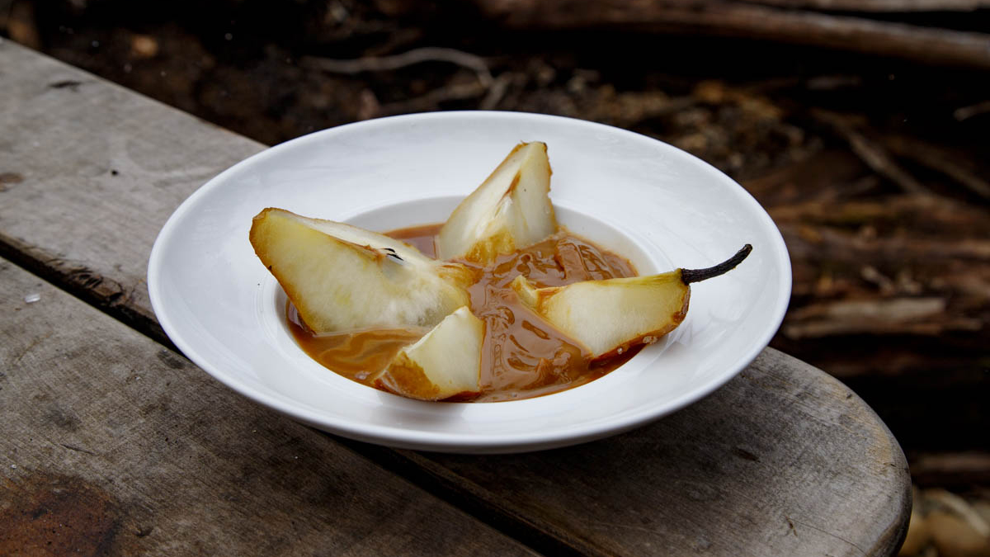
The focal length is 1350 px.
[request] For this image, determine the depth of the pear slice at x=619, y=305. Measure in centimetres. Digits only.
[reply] 53.3
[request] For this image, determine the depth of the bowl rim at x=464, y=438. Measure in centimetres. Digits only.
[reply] 46.0
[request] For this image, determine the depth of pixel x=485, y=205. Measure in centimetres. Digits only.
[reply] 61.2
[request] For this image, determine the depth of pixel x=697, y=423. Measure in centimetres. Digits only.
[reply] 55.2
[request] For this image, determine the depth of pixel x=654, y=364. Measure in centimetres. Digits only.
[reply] 52.6
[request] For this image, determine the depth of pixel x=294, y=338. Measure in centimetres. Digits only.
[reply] 54.2
